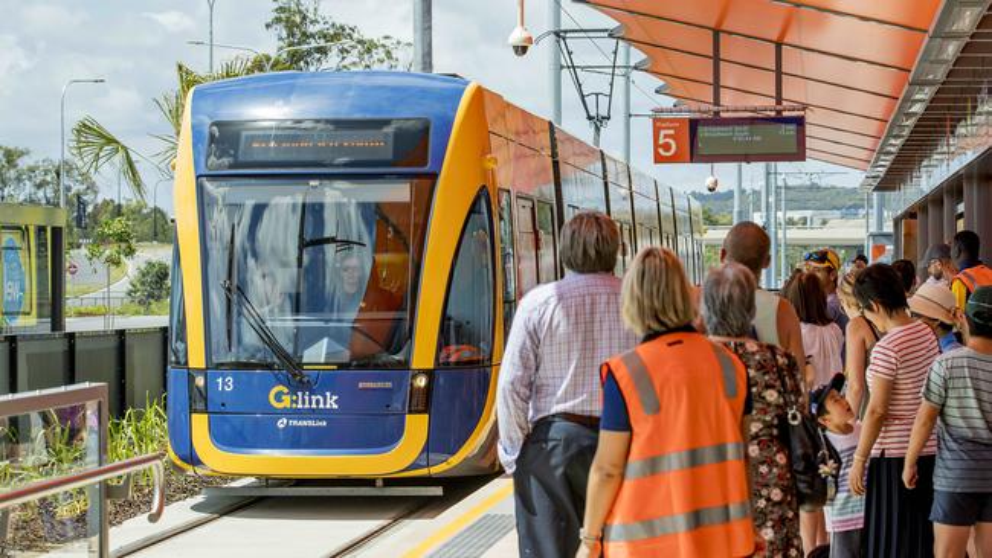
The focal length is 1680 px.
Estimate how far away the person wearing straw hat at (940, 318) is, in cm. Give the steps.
Edge pixels: (917, 288), (961, 344)
Real size ≈ 34.8 cm
Apparent size = sqrt((961 - 917)^2 + (344 - 288)^2) = 71 px
Depth = focal length * real size / apparent size = 1680 * 34.8 / 71 = 823.4 cm
